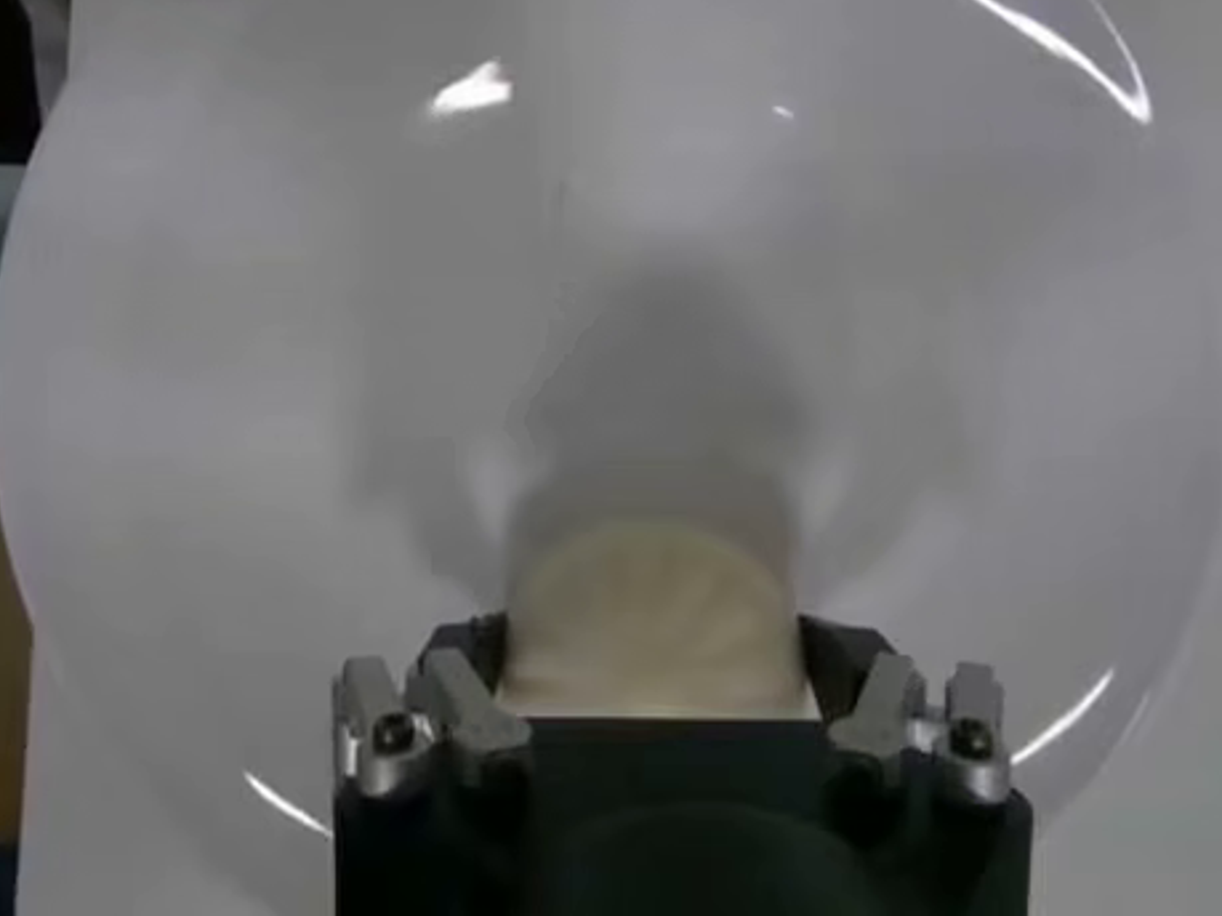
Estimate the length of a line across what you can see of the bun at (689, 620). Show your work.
True size ≈ 7.6 cm
Edges: (509, 620), (797, 620)
Size in pixels = 797 - 509 = 288 px
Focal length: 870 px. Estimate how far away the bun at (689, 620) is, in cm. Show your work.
Depth = focal length · true size / size in pixels = 870 · 7.6 / 288 = 23.0 cm
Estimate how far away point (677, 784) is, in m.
0.149
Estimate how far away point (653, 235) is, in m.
0.245
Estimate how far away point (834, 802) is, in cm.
14.6
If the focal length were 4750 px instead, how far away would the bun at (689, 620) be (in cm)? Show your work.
Depth = focal length · true size / size in pixels = 4750 · 7.6 / 288 = 125.3 cm
